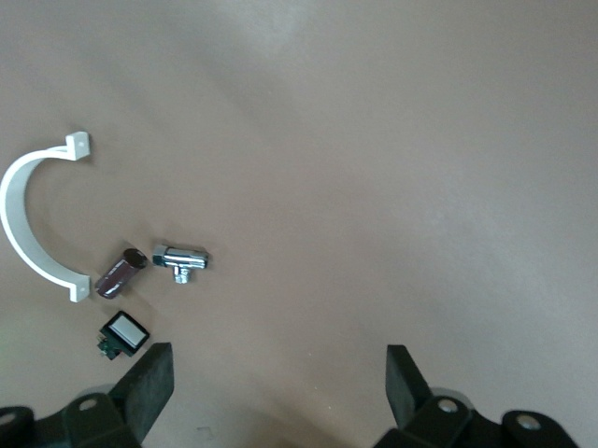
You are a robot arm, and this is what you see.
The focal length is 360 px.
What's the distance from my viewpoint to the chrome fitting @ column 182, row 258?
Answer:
39.9 centimetres
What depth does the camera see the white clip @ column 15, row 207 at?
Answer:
41.0 centimetres
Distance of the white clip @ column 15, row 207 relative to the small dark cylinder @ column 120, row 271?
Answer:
14.3 centimetres
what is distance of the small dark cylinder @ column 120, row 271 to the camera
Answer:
40.5 centimetres
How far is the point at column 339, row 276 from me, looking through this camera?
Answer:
40.7 centimetres
